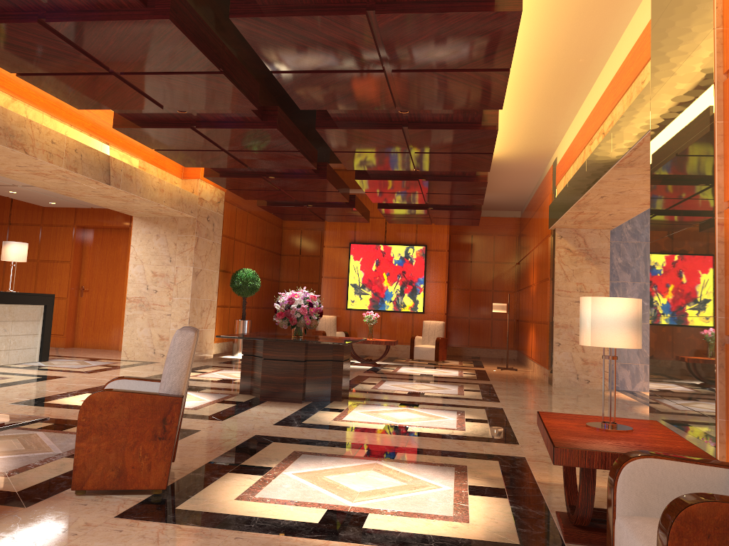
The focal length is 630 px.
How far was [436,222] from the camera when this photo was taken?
14.8m

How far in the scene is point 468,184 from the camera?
1038 cm

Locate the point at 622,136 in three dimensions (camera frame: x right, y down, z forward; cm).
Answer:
(251, -108, 613)

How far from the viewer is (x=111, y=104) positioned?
23.1ft

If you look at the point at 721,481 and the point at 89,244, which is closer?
the point at 721,481

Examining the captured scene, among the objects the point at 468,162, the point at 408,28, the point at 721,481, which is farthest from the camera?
the point at 468,162

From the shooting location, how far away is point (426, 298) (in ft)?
52.2

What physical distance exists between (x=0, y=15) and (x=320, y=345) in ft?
15.5

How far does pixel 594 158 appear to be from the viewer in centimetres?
742

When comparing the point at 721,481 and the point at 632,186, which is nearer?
the point at 721,481

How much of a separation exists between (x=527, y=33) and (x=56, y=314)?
1156 centimetres

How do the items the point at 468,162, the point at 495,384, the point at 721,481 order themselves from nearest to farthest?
1. the point at 721,481
2. the point at 468,162
3. the point at 495,384

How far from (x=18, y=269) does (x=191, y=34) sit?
35.9 feet

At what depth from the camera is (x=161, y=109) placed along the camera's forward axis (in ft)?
24.5

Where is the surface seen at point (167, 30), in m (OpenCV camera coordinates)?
(-1.58, -1.74, 5.05)

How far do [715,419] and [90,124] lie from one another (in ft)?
28.1

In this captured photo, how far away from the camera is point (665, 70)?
4.87 m

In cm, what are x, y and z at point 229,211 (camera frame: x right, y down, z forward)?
(-312, -84, 1461)

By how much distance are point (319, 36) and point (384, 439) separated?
3474mm

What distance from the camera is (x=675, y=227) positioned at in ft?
14.8

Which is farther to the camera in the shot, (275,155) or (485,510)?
(275,155)

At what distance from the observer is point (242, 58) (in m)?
7.82

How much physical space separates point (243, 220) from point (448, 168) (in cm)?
751
